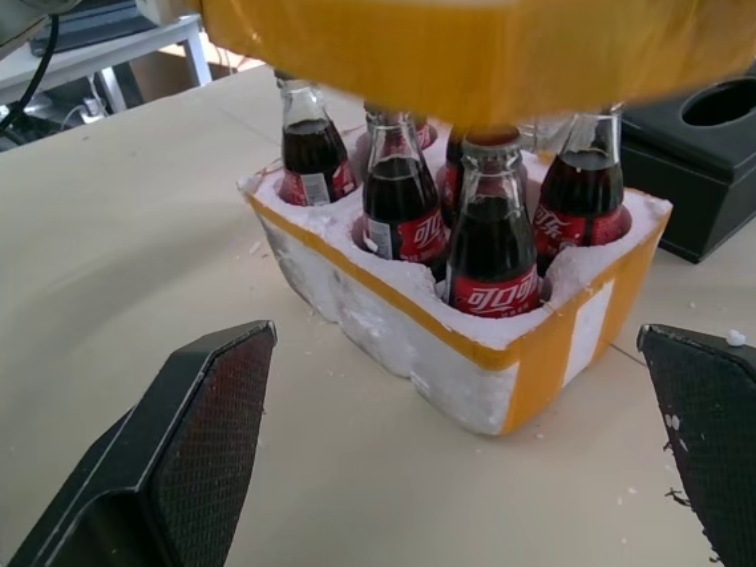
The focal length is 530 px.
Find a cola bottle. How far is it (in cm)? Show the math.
Pixel: (581, 213)
Endpoints: (540, 194), (622, 186)
Size in pixels = √((622 − 540)² + (194 − 186)²) = 82 px
True size ≈ 4.6 cm
Depth = focal length × true size / size in pixels = 530 × 4.6 / 82 = 29.7 cm
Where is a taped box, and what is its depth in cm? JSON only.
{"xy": [489, 372], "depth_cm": 26.4}
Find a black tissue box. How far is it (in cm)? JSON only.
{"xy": [720, 150], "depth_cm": 37.9}
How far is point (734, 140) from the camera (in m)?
0.387
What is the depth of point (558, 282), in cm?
28.7
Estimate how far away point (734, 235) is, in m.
0.452
